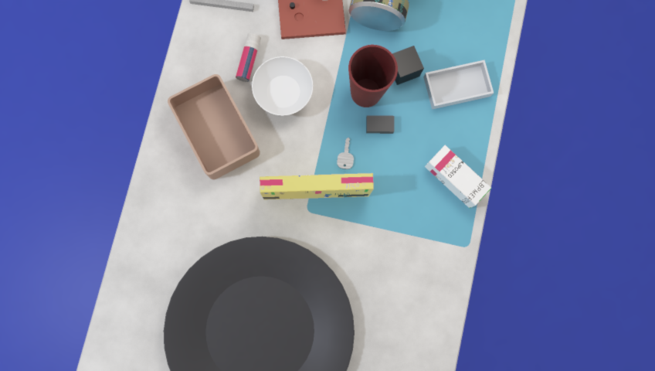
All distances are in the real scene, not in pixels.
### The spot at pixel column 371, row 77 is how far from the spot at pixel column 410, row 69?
Approx. 2.4 inches

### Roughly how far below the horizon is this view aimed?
Approx. 81°

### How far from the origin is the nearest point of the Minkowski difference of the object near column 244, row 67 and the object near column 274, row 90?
Approx. 0.7 inches

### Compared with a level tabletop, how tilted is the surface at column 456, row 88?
Approx. 0°

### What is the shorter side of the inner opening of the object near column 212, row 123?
Approx. 3.0 inches

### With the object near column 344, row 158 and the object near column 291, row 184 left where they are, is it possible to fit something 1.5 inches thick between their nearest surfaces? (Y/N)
N

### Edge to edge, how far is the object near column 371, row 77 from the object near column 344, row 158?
Approx. 2.0 inches

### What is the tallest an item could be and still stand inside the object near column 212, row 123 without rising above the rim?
Approx. 1.6 inches

